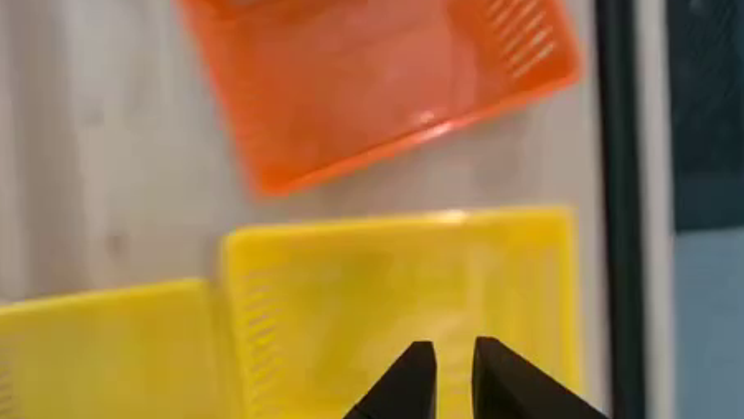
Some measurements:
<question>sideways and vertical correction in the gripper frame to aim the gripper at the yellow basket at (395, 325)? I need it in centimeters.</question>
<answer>left: 1.5 / down: 8.5</answer>
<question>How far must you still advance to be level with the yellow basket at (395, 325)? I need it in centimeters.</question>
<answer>18.7</answer>
